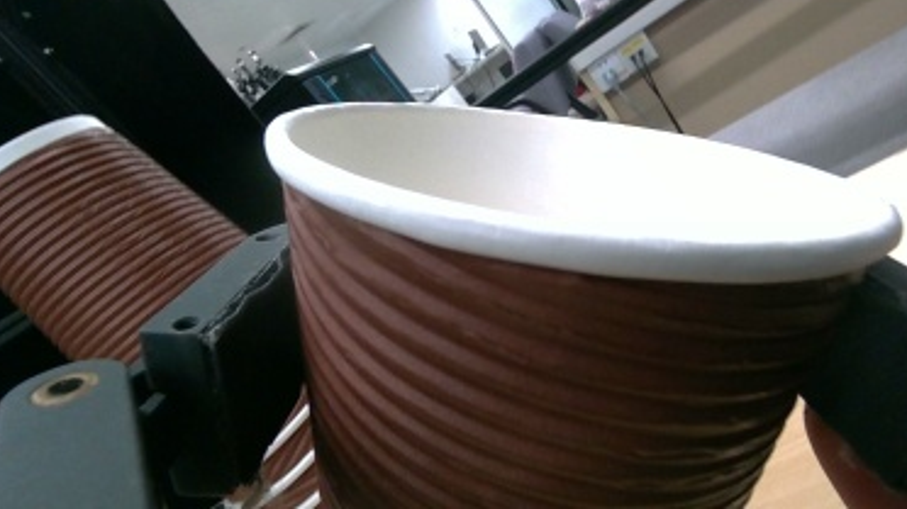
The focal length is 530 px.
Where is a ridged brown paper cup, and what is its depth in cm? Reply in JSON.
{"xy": [569, 327], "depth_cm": 5.0}
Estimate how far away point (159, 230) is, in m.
0.195
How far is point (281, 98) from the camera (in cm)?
153.2
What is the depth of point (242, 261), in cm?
8.1
